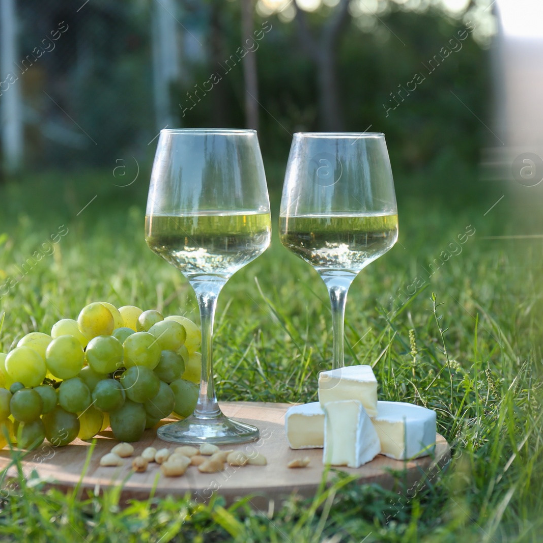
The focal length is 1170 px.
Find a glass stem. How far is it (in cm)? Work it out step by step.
Location: (206, 326)
Edge pixels: (206, 418), (208, 276)
Apparent span = √((208 − 206)² + (418 − 276)²) = 142 px
True span ≈ 10.0 cm
Depth = focal length × true span ÷ apparent span = 1170 × 10.0 ÷ 142 = 82.4 cm
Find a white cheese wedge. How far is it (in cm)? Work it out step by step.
Location: (349, 435)
Edge pixels: (341, 400), (356, 466)
Apparent span = √((356 − 341)² + (466 − 400)²) = 68 px
True span ≈ 4.4 cm
Depth = focal length × true span ÷ apparent span = 1170 × 4.4 ÷ 68 = 75.7 cm
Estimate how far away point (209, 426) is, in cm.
81.5
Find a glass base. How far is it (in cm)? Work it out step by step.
Location: (208, 431)
Edge pixels: (156, 431), (259, 431)
Apparent span = 259 − 156 = 103 px
True span ≈ 7.2 cm
Depth = focal length × true span ÷ apparent span = 1170 × 7.2 ÷ 103 = 81.8 cm
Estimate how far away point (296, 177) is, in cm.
81.4
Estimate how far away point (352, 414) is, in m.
0.76
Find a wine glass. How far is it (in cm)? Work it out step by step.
Location: (209, 241)
Edge pixels: (209, 129), (209, 441)
Apparent span = 441 − 129 = 312 px
True span ≈ 21.2 cm
Depth = focal length × true span ÷ apparent span = 1170 × 21.2 ÷ 312 = 79.5 cm
